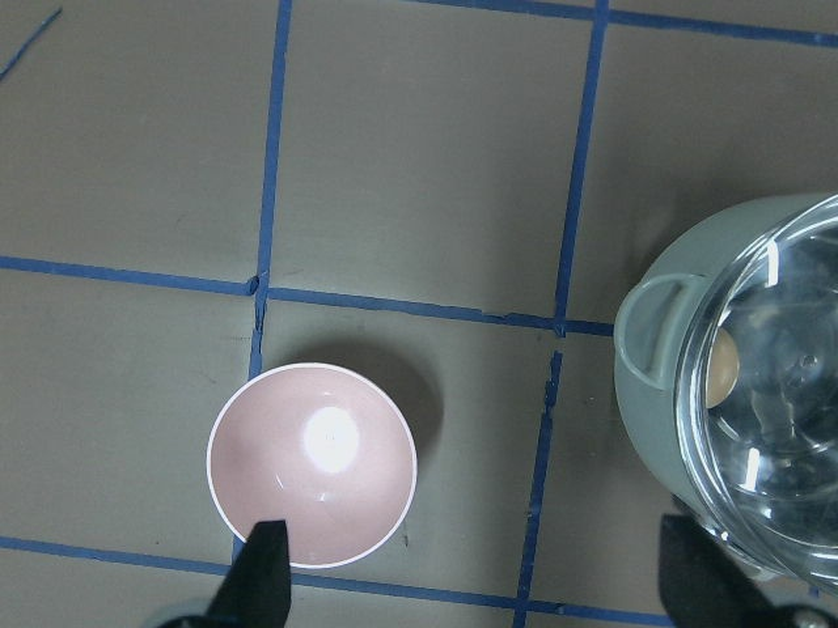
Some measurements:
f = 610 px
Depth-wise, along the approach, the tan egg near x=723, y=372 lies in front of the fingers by 10 inches.
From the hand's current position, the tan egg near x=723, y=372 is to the right.
